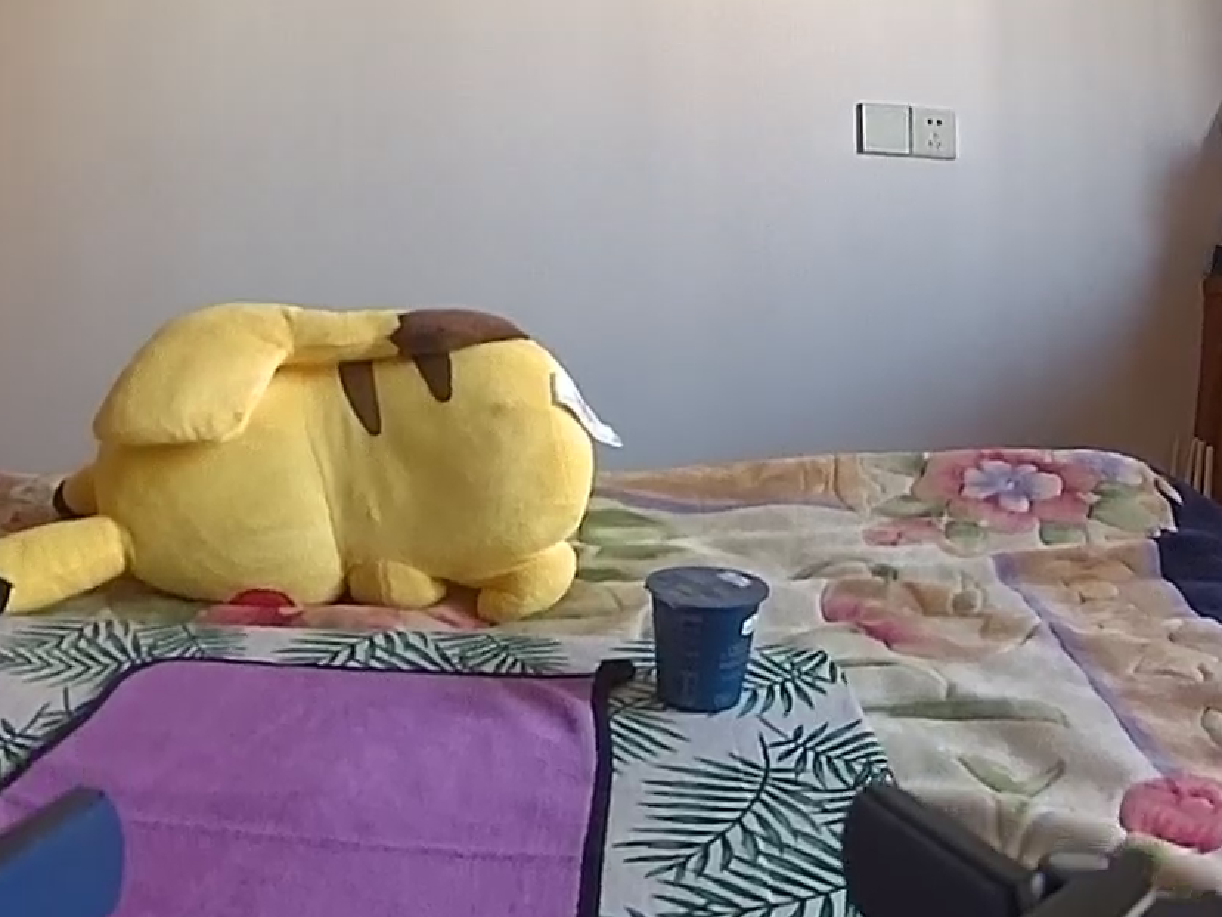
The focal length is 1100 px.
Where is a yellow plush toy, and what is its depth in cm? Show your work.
Location: (396, 459)
Opposite edges: (267, 590), (270, 306)
Size in the image = sqrt((270 - 267)**2 + (590 - 306)**2) = 284 px
Physical size ~ 20.8 cm
Distance = focal length * physical size / size in the image = 1100 * 20.8 / 284 = 80.6 cm
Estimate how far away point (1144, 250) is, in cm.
155.3
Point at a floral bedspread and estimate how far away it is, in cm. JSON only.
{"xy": [1011, 640], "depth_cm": 69.6}
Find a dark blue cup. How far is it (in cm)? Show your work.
Location: (707, 606)
Opposite edges: (707, 566), (707, 712)
Size in the image = 712 - 566 = 146 px
Physical size ~ 7.9 cm
Distance = focal length * physical size / size in the image = 1100 * 7.9 / 146 = 59.5 cm
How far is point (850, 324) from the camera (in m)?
1.663
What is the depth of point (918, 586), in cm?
77.8
